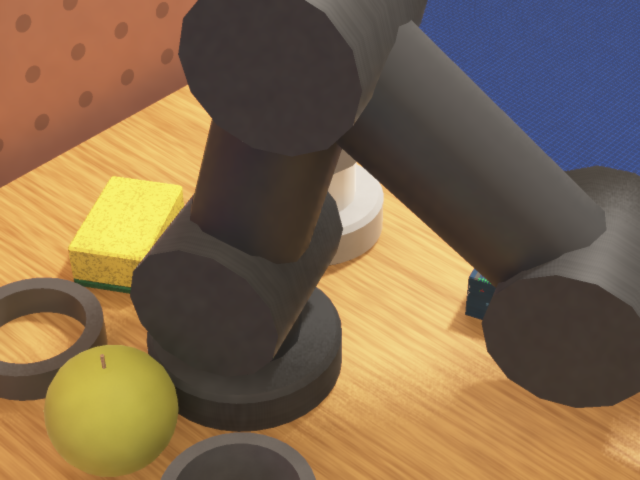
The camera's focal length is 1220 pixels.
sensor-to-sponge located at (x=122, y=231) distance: 90.7 cm
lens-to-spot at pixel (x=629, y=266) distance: 69.1 cm
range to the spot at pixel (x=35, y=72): 102.7 cm
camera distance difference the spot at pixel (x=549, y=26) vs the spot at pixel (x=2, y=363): 213.6 cm
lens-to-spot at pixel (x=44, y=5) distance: 100.3 cm
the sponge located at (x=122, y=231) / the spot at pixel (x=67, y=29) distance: 22.4 cm
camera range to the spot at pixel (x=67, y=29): 103.3 cm
